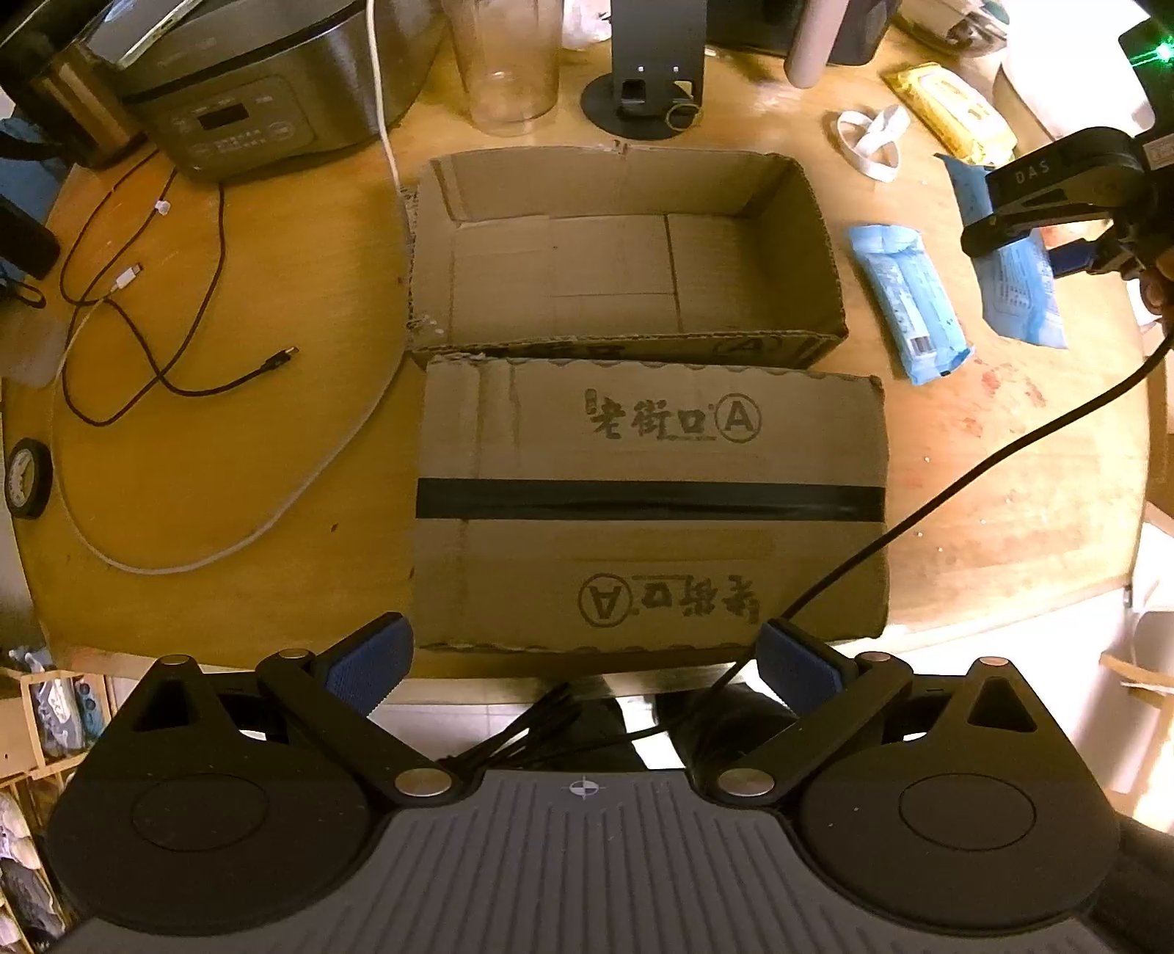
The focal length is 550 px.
> Determine whether the cardboard box at (596, 505) is narrower than 2 inches. (Y/N)
N
> Camera distance of the cardboard box at (596, 505) (inches)?
9 inches
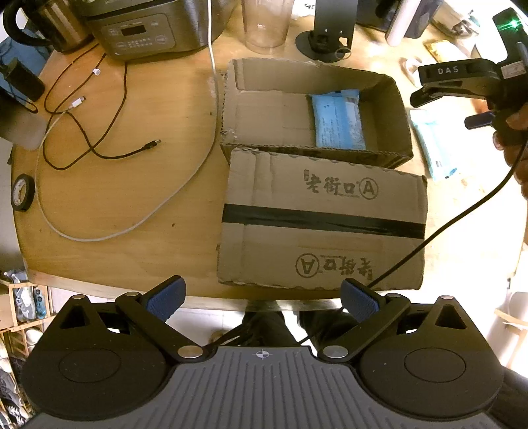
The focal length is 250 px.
> Camera distance of the cardboard box at (305, 222) (inches)?
9 inches
